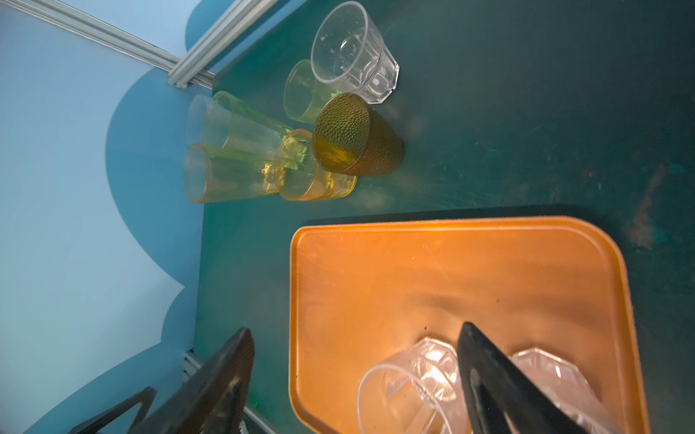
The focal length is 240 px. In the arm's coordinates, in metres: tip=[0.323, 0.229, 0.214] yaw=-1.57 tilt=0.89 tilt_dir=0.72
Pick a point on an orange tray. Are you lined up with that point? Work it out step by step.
Orange tray: pixel (389, 284)
Going straight down, the gripper lands at: (470, 276)
Gap right in the image ~ -0.093 m
Gap up in the image ~ -0.016 m
Image right, in the arm's axes = (cos(yaw), sin(yaw)) = (cos(-1.57), sin(-1.57)) = (0.001, -1.000)
Image up, in the arm's axes = (-sin(yaw), cos(yaw)) = (1.000, 0.001)
Move = gap right * image right + gap up * image up = -0.093 * (0.001, -1.000) + (-0.016) * (1.000, 0.001) = (-0.016, 0.093) m
Goal = tip + move = (0.323, 0.229) + (-0.016, 0.093) = (0.307, 0.322) m
Distance to move = sqrt((-0.016)**2 + 0.093**2) = 0.094 m
Lined up (within 0.02 m)? 0.094 >= 0.02, so no
